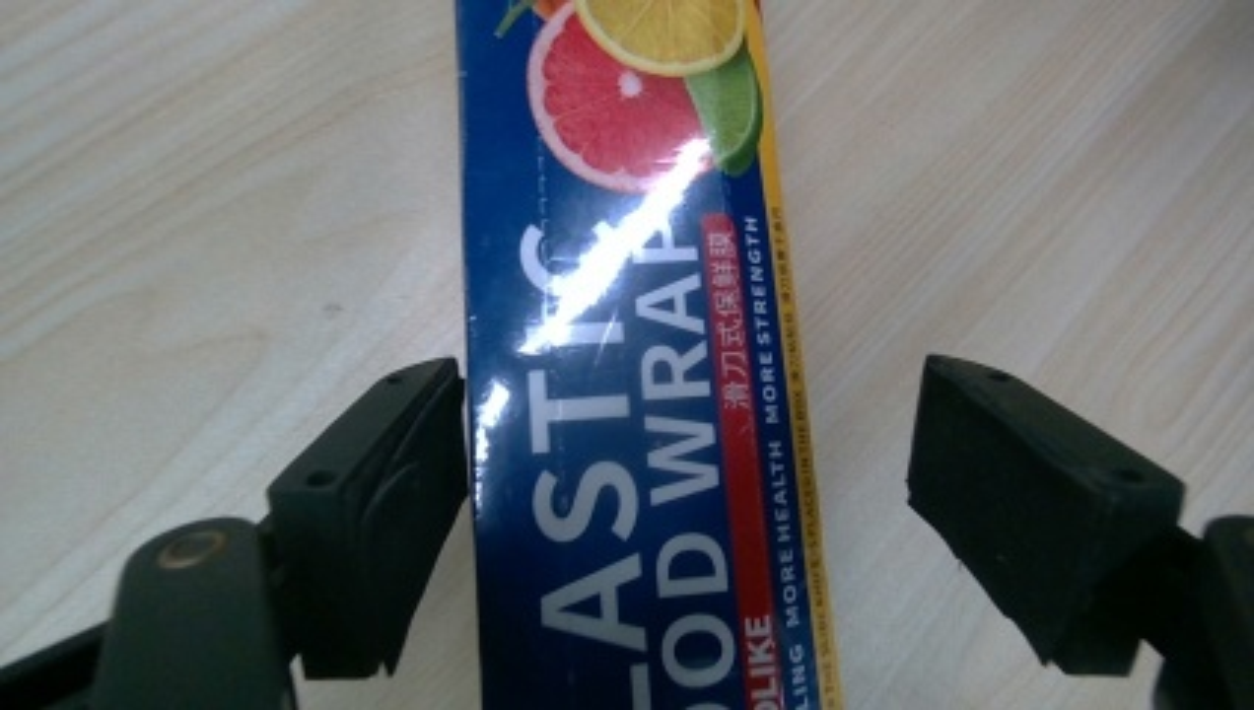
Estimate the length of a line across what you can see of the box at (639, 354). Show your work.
True size ≈ 4.9 cm
Endpoints: (467, 364), (798, 345)
Size in pixels = √((798 - 467)² + (364 - 345)²) = 332 px
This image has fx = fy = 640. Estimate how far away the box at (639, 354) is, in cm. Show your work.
Depth = focal length · true size / size in pixels = 640 · 4.9 / 332 = 9.4 cm
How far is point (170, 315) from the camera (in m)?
0.13
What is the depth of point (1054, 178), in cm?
17.9
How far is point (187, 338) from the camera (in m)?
0.13
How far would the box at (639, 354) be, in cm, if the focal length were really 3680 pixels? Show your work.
Depth = focal length · true size / size in pixels = 3680 · 4.9 / 332 = 54.3 cm
